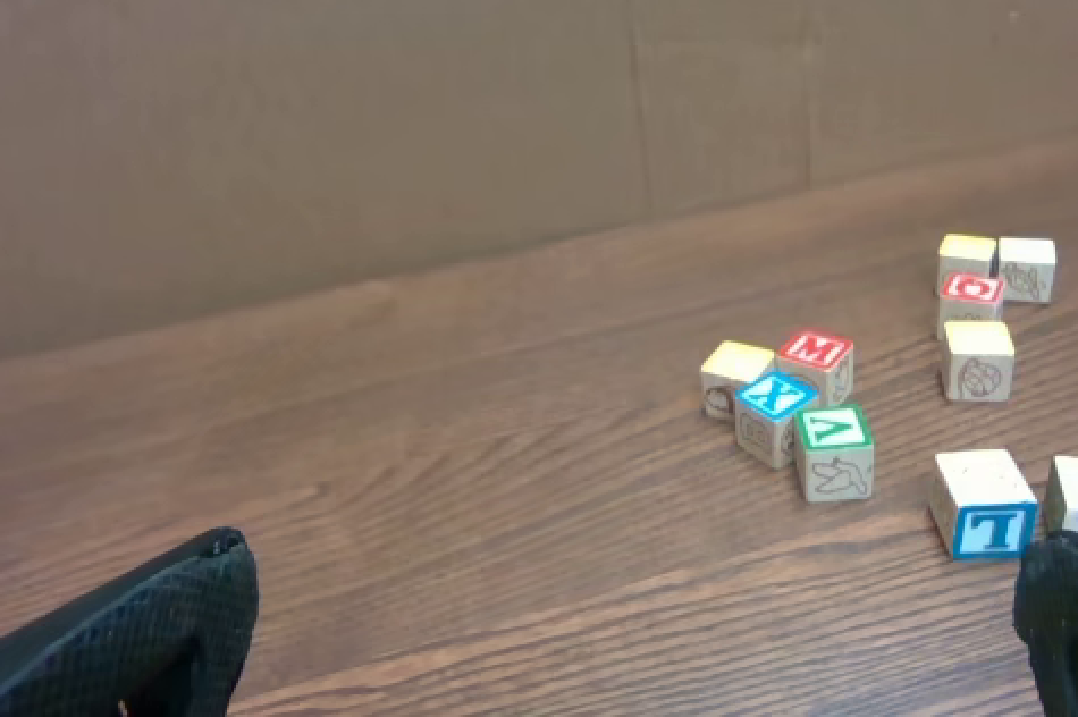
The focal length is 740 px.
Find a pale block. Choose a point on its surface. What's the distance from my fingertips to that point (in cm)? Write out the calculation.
Where the fingertips would meet: pixel (622, 571), depth ≈ 9.5 cm
Pale block: pixel (981, 498), depth ≈ 28.2 cm
Ahead = object depth − fingertip depth = 28.2 − 9.5 = 18.7 cm
Right of the fingertips ≈ 13.6 cm
Down from the fingertips ≈ 3.8 cm
Distance = √(ahead² + right² + down²) = √(18.7² + 13.6² + 3.8²) = 23.4 cm
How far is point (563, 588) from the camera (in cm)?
30.7
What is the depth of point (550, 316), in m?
0.51
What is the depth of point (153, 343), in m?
0.56
